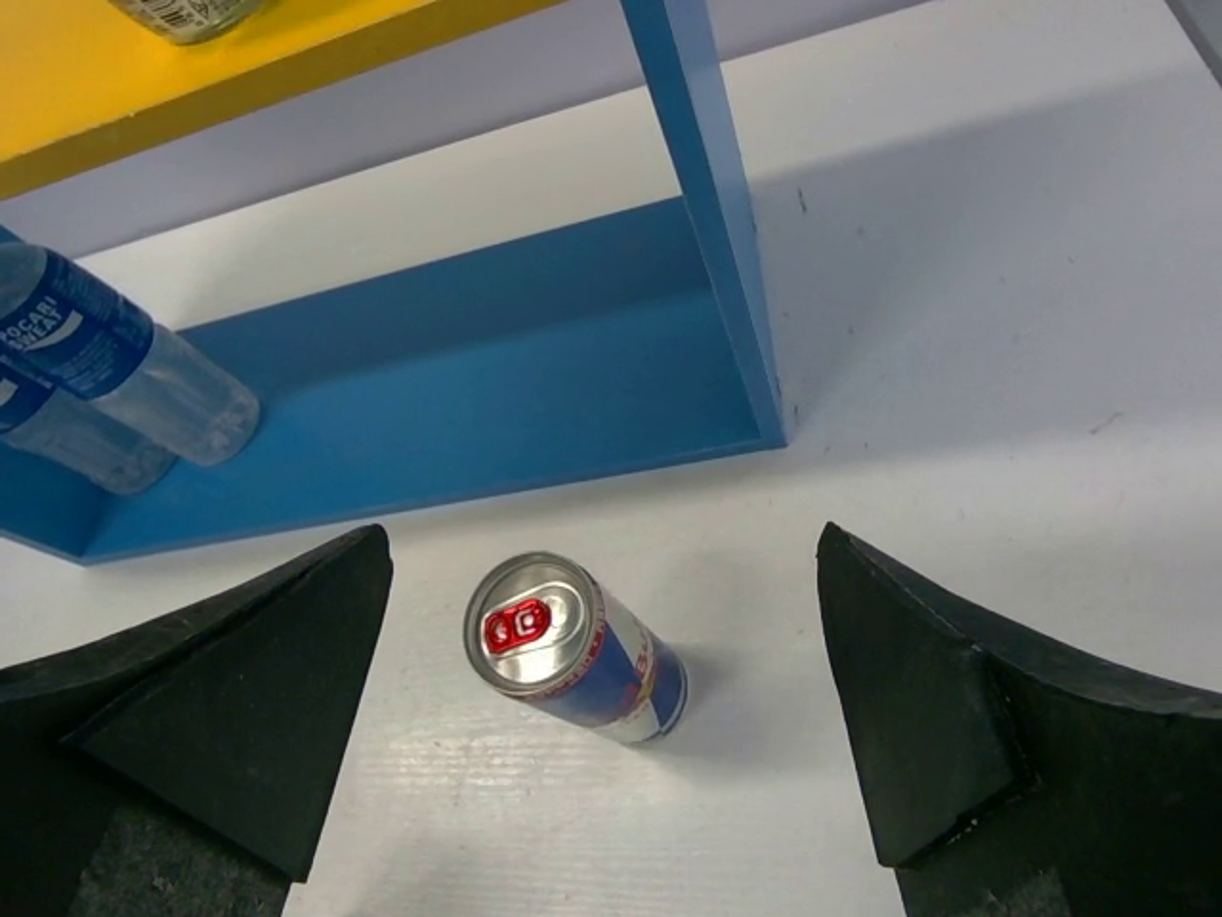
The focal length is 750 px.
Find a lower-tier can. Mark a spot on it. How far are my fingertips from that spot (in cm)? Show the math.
Where the fingertips would meet: at (599, 548), depth ~ 14.9 cm
Lower-tier can: at (554, 640), depth ~ 25.7 cm
Ahead = object depth - fingertip depth = 25.7 - 14.9 = 10.8 cm
Right of the fingertips ~ -1.9 cm
Down from the fingertips ~ 4.5 cm
Straight-line distance = sqrt(ahead**2 + right**2 + down**2) = sqrt(10.8**2 + (-1.9)**2 + 4.5**2) = 11.9 cm
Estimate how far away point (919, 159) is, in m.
0.473
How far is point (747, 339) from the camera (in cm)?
32.7
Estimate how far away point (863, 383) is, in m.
0.413
